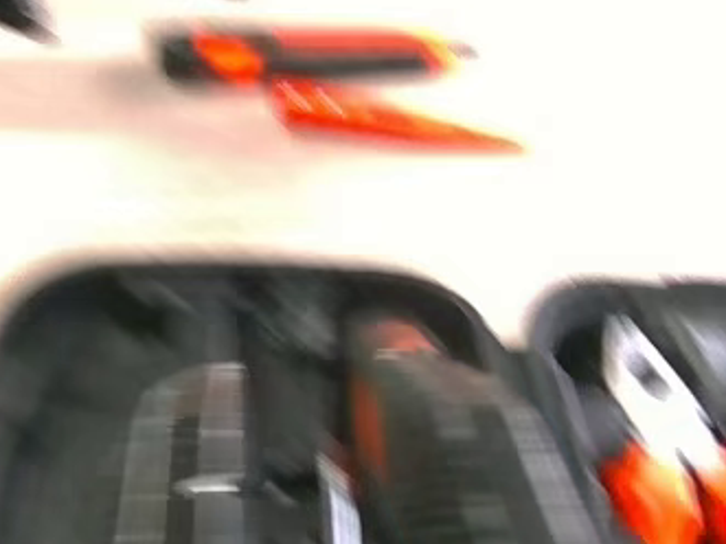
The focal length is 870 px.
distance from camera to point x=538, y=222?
0.321 m
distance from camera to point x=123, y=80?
0.361 m
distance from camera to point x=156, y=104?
0.348 m
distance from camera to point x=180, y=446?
0.073 m
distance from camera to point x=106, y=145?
0.324 m
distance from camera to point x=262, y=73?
0.364 m
